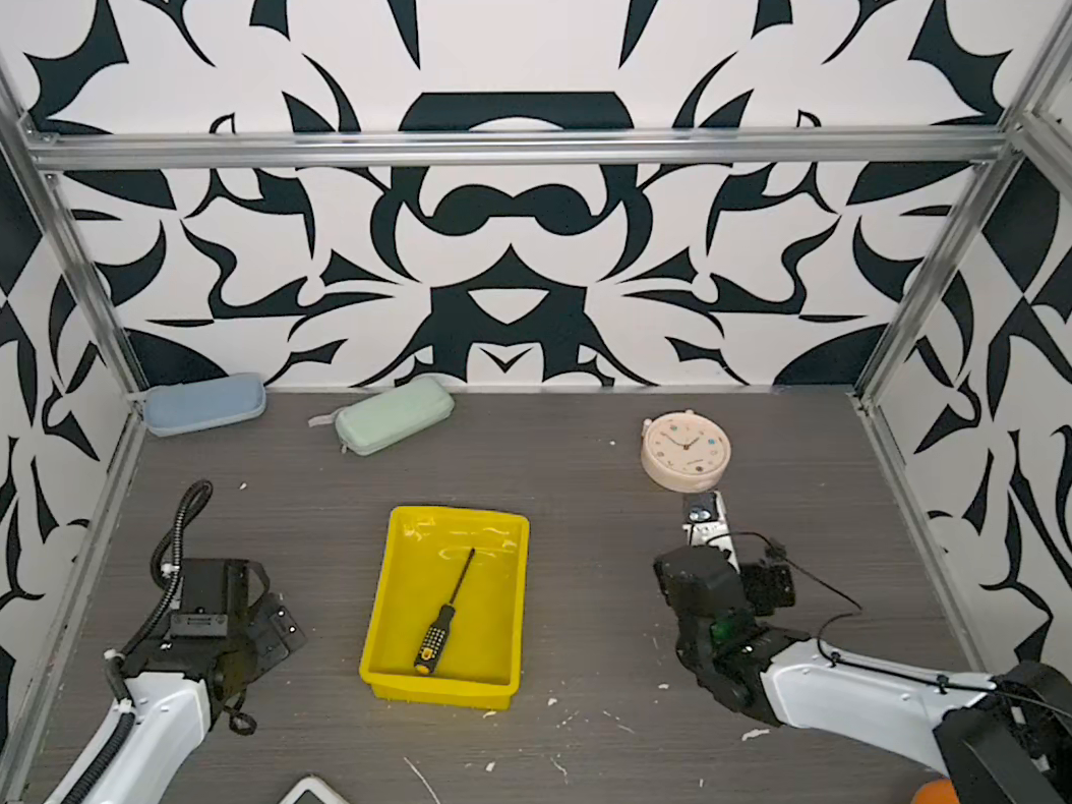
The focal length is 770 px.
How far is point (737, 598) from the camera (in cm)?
70.6
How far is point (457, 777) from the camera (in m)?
0.86
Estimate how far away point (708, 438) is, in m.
1.14
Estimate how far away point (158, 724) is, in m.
0.55
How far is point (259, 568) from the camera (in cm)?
72.9
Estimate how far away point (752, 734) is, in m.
0.88
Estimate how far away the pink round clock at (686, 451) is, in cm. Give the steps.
Real size ≈ 13.9 cm
Edges: (639, 451), (733, 451)
Apparent size = 733 − 639 = 94 px
Depth = focal length × real size ÷ apparent size = 770 × 13.9 ÷ 94 = 113.9 cm
